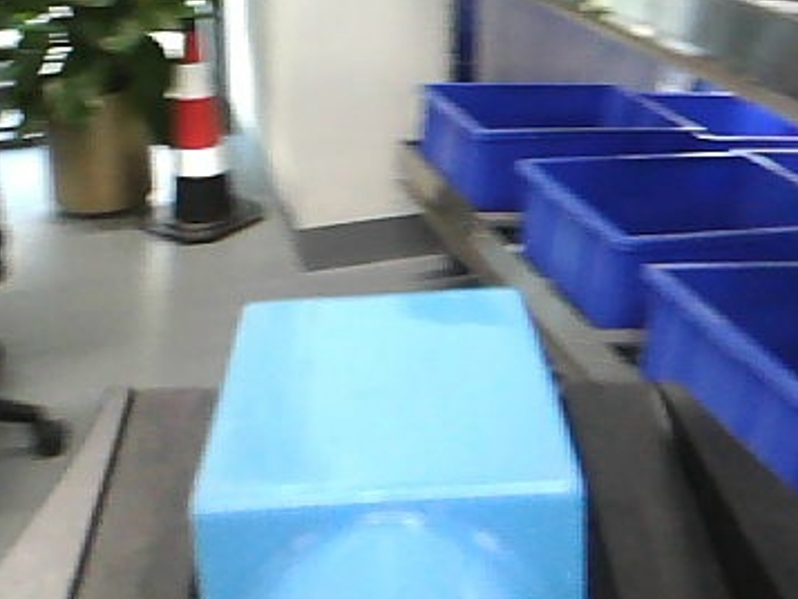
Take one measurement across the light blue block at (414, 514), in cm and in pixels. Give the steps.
Actual span ≈ 3.0 cm
Edges: (193, 514), (584, 514)
Span in the image = 584 - 193 = 391 px
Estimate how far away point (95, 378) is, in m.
2.175
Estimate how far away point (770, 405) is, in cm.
124.4
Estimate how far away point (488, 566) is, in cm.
8.4
